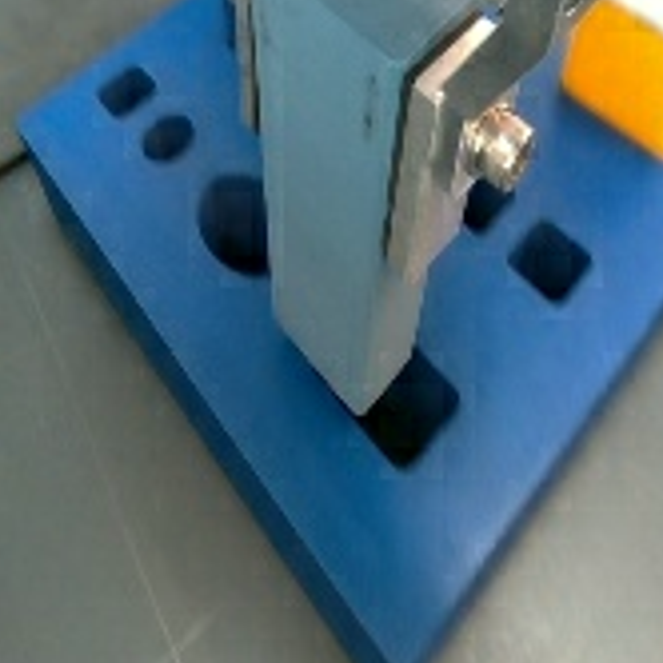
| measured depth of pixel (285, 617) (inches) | 8.7 |
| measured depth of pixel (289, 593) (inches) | 8.8 |
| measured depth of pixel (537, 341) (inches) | 8.1 |
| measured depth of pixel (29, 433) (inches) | 10.0 |
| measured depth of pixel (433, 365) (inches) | 8.0 |
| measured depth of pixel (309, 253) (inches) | 6.4 |
